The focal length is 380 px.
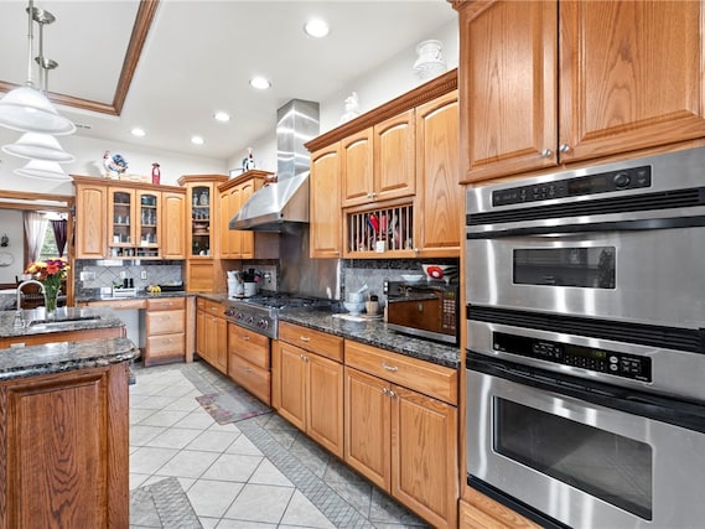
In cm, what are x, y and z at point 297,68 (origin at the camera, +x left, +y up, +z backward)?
(45, 161, -310)

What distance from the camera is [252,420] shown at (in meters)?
3.17

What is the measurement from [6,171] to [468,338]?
558 cm

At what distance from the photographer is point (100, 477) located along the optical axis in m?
1.30

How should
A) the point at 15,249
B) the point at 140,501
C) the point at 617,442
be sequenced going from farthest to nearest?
the point at 15,249
the point at 140,501
the point at 617,442

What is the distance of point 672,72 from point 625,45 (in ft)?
0.55

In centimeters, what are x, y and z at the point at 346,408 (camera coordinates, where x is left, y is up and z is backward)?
(4, -87, -227)

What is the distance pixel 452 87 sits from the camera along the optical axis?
80.6 inches

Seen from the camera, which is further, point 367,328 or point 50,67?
point 50,67

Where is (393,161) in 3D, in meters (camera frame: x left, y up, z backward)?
(-0.27, 0.67, -2.42)

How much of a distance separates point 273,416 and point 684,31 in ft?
11.0

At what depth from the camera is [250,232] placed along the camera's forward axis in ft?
14.4

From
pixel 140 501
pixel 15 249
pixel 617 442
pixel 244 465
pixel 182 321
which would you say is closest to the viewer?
pixel 617 442

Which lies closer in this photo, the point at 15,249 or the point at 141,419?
the point at 141,419

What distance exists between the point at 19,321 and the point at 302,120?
2.82 m

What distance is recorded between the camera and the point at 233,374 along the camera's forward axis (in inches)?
154

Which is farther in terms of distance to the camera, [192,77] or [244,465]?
[192,77]

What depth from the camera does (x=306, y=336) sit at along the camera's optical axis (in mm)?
2667

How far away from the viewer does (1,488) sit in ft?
3.77

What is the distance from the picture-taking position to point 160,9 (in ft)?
7.87

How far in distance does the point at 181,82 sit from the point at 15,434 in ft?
10.2

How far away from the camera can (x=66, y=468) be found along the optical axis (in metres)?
1.24

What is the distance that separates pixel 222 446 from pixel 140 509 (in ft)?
2.41
